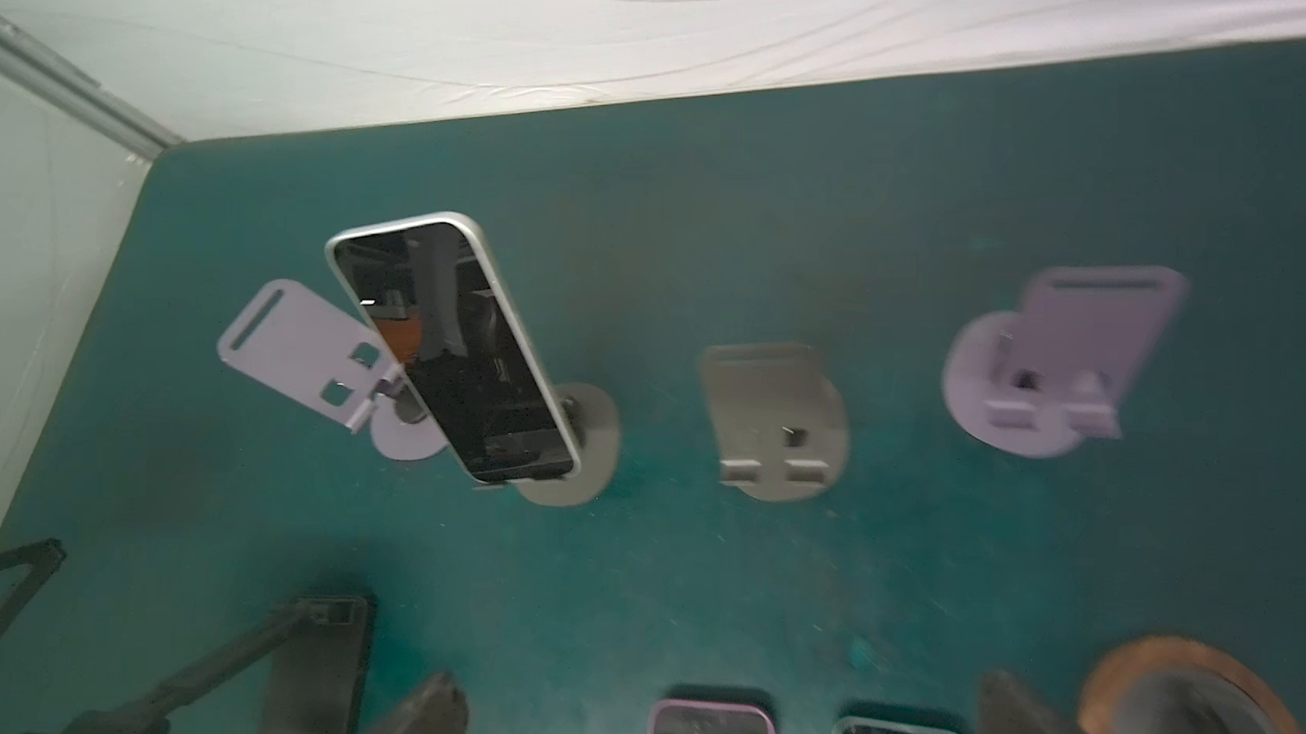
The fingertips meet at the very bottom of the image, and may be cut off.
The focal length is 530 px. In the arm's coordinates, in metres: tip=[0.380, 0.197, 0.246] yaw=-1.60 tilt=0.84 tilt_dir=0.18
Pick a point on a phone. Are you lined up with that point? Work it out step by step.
Phone: at (452, 349)
Where the gripper would land if it went straight down: (803, 632)
Offset right in the image ≈ -0.153 m
Offset up in the image ≈ 0.126 m
Image right, in the arm's axes = (cos(yaw), sin(yaw)) = (cos(-1.60), sin(-1.60)) = (-0.029, -1.000)
Image up, in the arm's axes = (-sin(yaw), cos(yaw)) = (1.000, -0.029)
Move = offset right × image right + offset up × image up = -0.153 × (-0.029, -1.000) + 0.126 × (1.000, -0.029) = (0.130, 0.149) m
New position = tip + move = (0.380, 0.197) + (0.130, 0.149) = (0.510, 0.346) m
Length of the move = √(0.130² + 0.149²) = 0.198 m
Lined up (within 0.02 m)? 0.198 ≥ 0.02, so no
